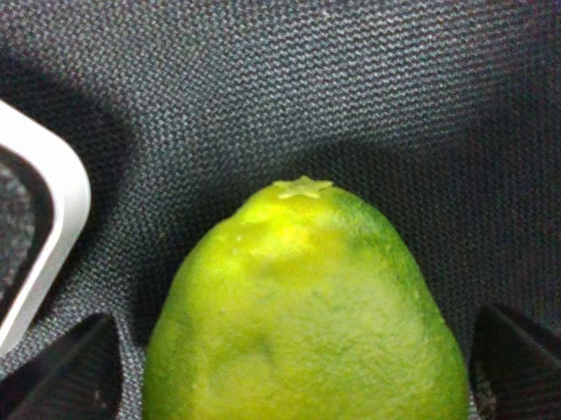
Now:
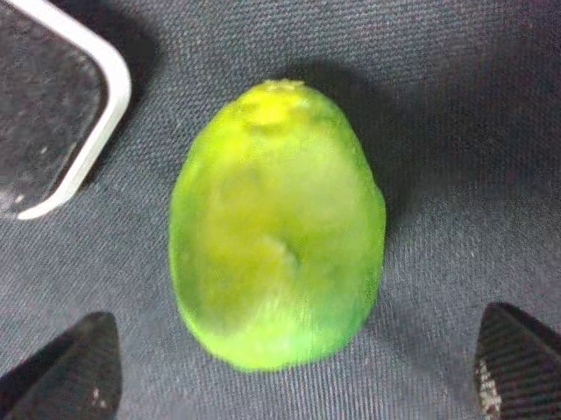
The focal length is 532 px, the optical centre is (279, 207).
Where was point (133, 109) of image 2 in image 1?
[99, 219]
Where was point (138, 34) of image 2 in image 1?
[101, 120]
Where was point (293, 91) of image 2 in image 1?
[317, 199]
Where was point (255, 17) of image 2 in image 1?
[259, 89]
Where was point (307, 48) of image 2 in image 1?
[331, 124]
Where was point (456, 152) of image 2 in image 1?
[544, 251]
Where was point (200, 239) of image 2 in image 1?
out of view
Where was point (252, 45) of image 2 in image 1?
[256, 125]
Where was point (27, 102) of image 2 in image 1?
out of view
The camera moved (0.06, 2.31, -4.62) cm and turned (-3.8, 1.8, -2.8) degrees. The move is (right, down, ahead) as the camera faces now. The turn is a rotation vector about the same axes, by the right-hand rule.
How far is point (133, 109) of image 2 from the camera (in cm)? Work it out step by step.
Same point in image 1: (99, 219)
Lens distortion: small
Without the rotation = (99, 219) rotated by (3.8, -1.8, 2.8) degrees = (80, 174)
Parallax in y = 174 − 109 = 65 px
Pixels from centre = 174 − 207 = -33 px
Depth = (focal length × move down − pixels from centre × move ahead) / parallax = (532 × 2.31 − (-33) × (-4.62)) / 65 = (1228.92 − 152.46) / 65 = 1076.46 / 65 = 16.6 cm
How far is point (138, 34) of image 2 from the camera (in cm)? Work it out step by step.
Same point in image 1: (101, 120)
Lens distortion: small
Without the rotation = (101, 120) rotated by (3.8, -1.8, 2.8) degrees = (85, 73)
Parallax in x = 85 − 138 = -53 px
Pixels from centre = 85 − 279 = -194 px
Depth = (focal length × move right − pixels from centre × move ahead) / parallax = (532 × 0.06 − (-194) × (-4.62)) / (-53) = (31.92 − 896.28) / (-53) = -864.36 / (-53) = 16.3 cm
